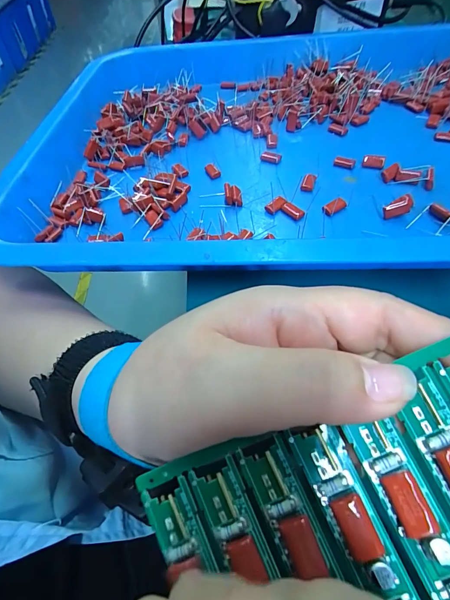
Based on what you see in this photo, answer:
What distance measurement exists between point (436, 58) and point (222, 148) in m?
0.249

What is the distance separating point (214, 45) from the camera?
37.7 centimetres

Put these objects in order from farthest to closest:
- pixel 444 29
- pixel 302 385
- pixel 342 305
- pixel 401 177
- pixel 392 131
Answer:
pixel 444 29, pixel 392 131, pixel 401 177, pixel 342 305, pixel 302 385

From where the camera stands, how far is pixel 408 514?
0.302ft

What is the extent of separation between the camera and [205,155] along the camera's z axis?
11.66 inches

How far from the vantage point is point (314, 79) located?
344 millimetres

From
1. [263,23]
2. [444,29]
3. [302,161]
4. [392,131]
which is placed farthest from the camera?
[263,23]

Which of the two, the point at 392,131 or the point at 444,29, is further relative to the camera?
the point at 444,29

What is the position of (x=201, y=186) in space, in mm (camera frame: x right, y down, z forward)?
(-18, -89, 268)

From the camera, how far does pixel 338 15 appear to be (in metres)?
0.400

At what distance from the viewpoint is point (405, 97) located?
0.322 metres

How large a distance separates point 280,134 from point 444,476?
28.9cm

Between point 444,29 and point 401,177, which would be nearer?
point 401,177

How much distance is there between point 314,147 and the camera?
0.285 meters

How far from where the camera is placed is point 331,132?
29.4 cm

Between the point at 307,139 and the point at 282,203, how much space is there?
0.307 ft

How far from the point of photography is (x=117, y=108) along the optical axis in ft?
1.124

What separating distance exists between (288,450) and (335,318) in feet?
0.145

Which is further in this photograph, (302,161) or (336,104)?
(336,104)

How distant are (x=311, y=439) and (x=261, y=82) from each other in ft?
1.277

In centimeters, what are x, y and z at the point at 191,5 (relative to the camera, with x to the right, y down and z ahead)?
(-5.7, -50.5, 58.9)

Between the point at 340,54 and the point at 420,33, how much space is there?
8.2cm

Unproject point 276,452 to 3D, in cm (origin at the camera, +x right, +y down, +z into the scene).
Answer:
(1.6, 4.8, 10.5)
